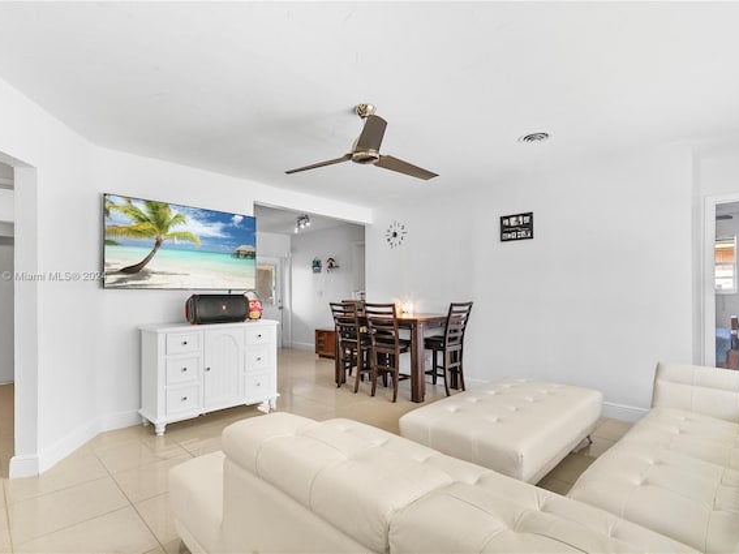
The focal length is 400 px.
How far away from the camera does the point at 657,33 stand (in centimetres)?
188

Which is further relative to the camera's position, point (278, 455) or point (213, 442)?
point (213, 442)

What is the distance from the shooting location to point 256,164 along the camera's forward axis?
3.66 metres

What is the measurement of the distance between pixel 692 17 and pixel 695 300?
2413mm

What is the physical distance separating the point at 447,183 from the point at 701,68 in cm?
245

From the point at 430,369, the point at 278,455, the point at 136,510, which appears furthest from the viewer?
the point at 430,369

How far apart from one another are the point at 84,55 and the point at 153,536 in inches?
92.5

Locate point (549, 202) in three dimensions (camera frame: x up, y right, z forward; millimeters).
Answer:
(753, 1815, 4126)

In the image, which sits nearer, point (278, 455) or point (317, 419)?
point (278, 455)

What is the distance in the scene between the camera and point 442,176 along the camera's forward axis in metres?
4.21

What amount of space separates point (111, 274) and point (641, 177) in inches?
179

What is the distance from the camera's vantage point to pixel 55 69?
2063mm

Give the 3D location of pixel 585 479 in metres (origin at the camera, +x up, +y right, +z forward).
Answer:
(-0.81, 0.86, 1.63)

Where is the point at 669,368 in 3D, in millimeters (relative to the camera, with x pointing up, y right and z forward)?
(-587, 1926, 2649)

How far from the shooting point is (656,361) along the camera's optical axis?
11.4 ft

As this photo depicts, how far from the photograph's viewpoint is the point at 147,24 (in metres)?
1.73

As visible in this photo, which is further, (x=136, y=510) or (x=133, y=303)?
(x=133, y=303)

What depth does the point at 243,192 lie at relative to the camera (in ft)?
13.5

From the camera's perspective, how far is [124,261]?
327 centimetres

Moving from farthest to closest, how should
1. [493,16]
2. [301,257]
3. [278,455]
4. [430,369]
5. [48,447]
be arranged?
1. [301,257]
2. [430,369]
3. [48,447]
4. [493,16]
5. [278,455]

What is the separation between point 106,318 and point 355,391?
2547mm

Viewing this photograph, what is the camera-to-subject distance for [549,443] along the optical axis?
2.19 m

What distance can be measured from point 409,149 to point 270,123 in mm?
1175
